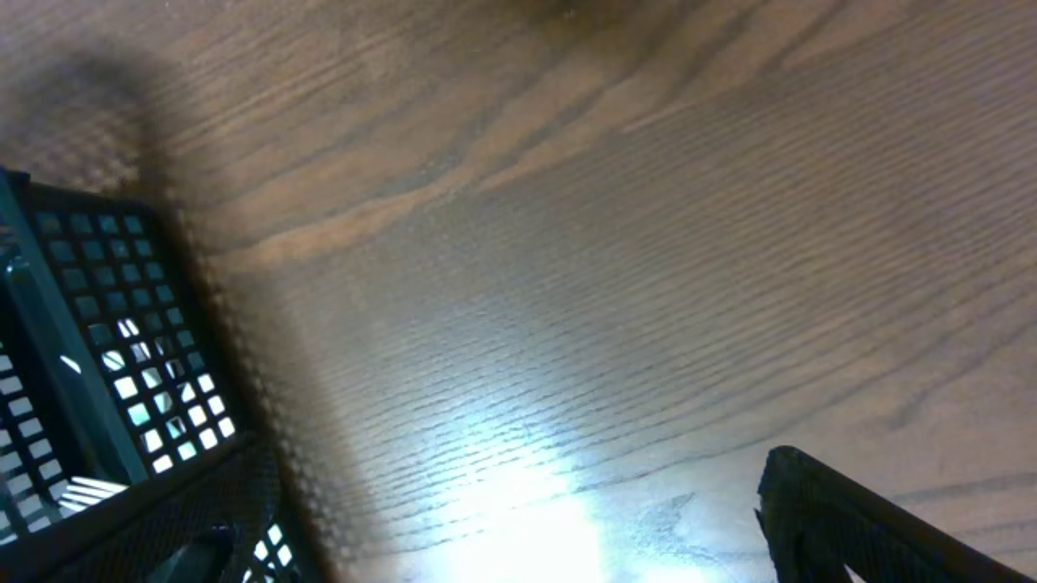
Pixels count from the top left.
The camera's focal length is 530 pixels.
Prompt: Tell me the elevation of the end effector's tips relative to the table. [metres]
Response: About 0.170 m.

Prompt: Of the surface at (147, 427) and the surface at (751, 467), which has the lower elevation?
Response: The surface at (751, 467).

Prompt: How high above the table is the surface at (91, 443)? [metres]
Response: About 0.018 m.

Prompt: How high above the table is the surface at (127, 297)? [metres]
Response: About 0.050 m.

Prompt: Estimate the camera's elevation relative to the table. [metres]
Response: About 0.259 m.

